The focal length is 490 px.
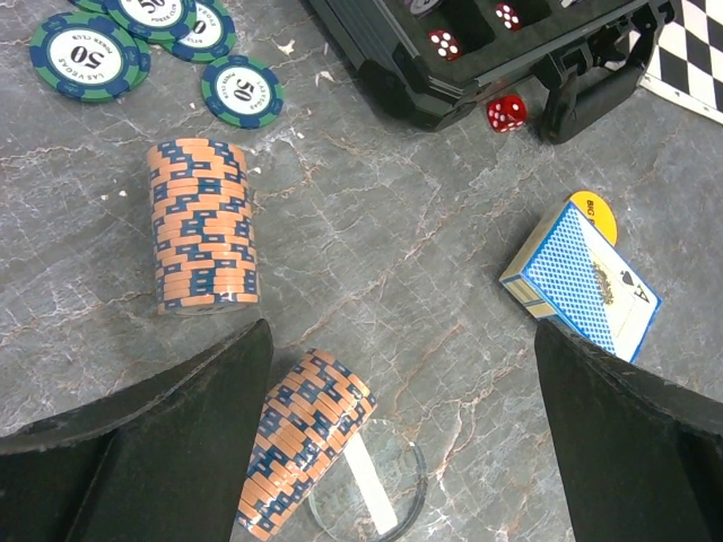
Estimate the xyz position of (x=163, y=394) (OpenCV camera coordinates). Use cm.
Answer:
(-3.6, 2.3, 9.3)

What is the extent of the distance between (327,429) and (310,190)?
123 mm

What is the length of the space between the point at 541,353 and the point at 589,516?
0.151 feet

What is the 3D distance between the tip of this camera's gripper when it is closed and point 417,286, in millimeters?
120

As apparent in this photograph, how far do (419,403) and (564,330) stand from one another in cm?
13.6

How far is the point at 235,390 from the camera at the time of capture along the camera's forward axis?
0.395ft

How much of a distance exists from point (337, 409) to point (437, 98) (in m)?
0.152

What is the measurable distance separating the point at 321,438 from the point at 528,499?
141 millimetres

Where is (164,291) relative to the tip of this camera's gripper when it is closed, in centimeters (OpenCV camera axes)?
(-8.7, -1.1, 4.5)

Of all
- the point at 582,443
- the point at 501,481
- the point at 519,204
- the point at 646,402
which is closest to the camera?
the point at 646,402

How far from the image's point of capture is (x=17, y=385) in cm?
19.7

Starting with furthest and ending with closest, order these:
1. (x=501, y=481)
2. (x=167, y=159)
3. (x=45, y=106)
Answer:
(x=501, y=481)
(x=45, y=106)
(x=167, y=159)

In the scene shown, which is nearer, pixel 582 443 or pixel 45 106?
pixel 582 443

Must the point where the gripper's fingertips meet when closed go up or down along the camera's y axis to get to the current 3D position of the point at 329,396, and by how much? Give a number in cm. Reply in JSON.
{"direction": "down", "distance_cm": 3.1}

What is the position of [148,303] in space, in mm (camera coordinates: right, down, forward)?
(-91, 14, 219)

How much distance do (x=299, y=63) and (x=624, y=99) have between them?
9.57 inches

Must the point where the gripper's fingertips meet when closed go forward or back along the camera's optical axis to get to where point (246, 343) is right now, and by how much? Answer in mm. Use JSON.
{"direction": "back", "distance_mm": 20}

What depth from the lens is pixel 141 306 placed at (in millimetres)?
218

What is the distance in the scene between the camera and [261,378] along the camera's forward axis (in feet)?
0.466

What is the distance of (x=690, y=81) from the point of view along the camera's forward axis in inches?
16.08

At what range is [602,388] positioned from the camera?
93mm

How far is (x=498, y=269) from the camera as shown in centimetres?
28.8

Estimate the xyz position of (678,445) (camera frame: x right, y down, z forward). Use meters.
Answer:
(0.046, 0.026, 0.067)

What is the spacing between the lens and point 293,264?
245 mm

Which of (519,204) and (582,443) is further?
(519,204)

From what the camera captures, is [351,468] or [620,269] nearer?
[351,468]

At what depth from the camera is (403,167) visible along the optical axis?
11.06 inches
